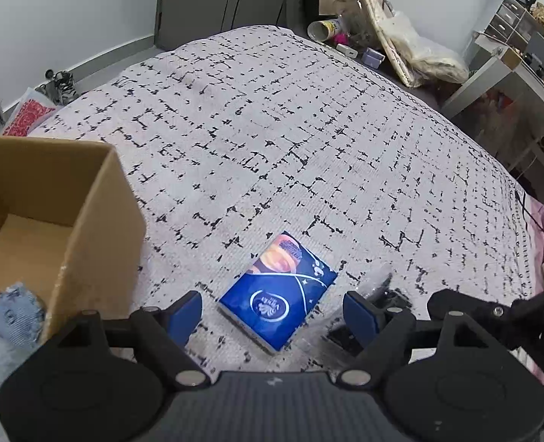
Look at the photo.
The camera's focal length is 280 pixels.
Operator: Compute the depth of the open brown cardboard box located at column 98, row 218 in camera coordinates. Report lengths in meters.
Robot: Somewhere near 0.109 m.
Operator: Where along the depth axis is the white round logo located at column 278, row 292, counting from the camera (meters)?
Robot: The camera is 0.176 m from the white round logo located at column 278, row 292.
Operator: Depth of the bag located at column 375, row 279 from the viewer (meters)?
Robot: About 0.194 m.
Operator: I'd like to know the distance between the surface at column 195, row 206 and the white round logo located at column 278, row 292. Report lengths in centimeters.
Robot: It's about 10.0 cm.
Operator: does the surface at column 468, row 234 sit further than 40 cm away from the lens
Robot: no
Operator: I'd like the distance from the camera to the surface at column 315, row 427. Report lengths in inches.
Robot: The camera is 1.7 in from the surface at column 315, row 427.
